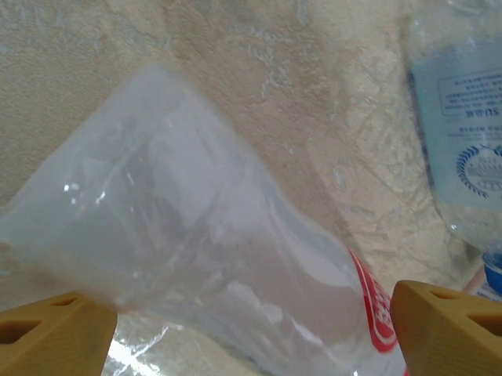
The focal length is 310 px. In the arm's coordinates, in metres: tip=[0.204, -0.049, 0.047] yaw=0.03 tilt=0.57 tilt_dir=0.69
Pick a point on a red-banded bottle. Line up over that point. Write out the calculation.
Red-banded bottle: at (236, 259)
Where the gripper would land: (218, 266)
Gap right in the picture ≈ 0.007 m
Gap up in the picture ≈ 0.002 m
Picture right, in the arm's axes = (cos(yaw), sin(yaw)) = (cos(0.03), sin(0.03)) = (1.000, 0.030)
Picture up, in the arm's axes = (-sin(yaw), cos(yaw)) = (-0.030, 1.000)
Move = gap right · picture right + gap up · picture up = 0.007 · (1.000, 0.030) + 0.002 · (-0.030, 1.000) = (0.007, 0.002) m
Goal = tip + move = (0.204, -0.049) + (0.007, 0.002) = (0.211, -0.047) m
Distance to move = √(0.007² + 0.002²) = 0.007 m
Lined up to begin with (within 0.02 m)? 0.007 < 0.02, so yes
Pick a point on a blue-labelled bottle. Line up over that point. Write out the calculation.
Blue-labelled bottle: at (463, 117)
Where the gripper would land: (218, 266)
Gap right in the picture ≈ 0.102 m
Gap up in the picture ≈ 0.059 m
Picture right, in the arm's axes = (cos(yaw), sin(yaw)) = (cos(0.03), sin(0.03)) = (1.000, 0.030)
Picture up, in the arm's axes = (-sin(yaw), cos(yaw)) = (-0.030, 1.000)
Move = gap right · picture right + gap up · picture up = 0.102 · (1.000, 0.030) + 0.059 · (-0.030, 1.000) = (0.100, 0.062) m
Goal = tip + move = (0.204, -0.049) + (0.100, 0.062) = (0.304, 0.013) m
Distance to move = √(0.100² + 0.062²) = 0.118 m
Lined up to begin with (within 0.02 m)? 0.118 ≥ 0.02, so no
